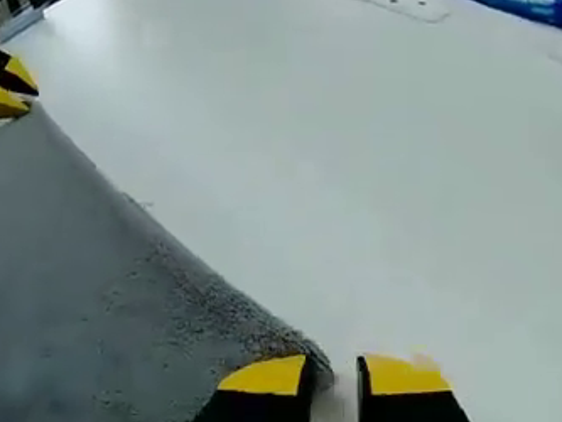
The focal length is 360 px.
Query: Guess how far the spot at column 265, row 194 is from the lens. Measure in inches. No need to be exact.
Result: 7
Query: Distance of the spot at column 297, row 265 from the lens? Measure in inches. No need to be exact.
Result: 6
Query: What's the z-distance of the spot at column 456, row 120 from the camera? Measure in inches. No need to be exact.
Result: 8
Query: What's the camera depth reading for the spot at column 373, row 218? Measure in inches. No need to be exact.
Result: 7
